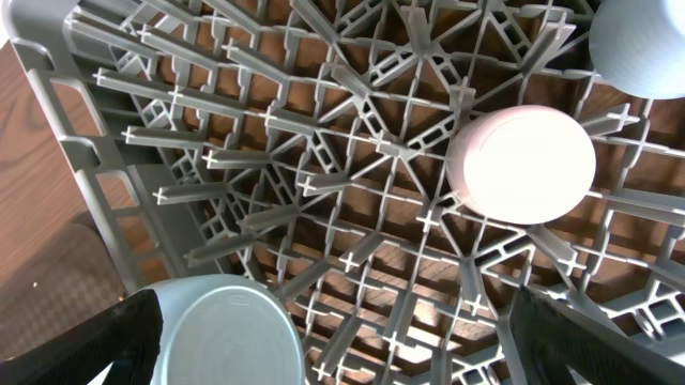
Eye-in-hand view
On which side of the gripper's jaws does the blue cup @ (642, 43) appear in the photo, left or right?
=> right
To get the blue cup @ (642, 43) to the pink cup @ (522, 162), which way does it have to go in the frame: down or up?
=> down
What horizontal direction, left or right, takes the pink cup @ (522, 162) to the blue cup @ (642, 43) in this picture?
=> right
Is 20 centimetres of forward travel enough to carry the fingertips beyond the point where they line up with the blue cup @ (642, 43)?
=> yes
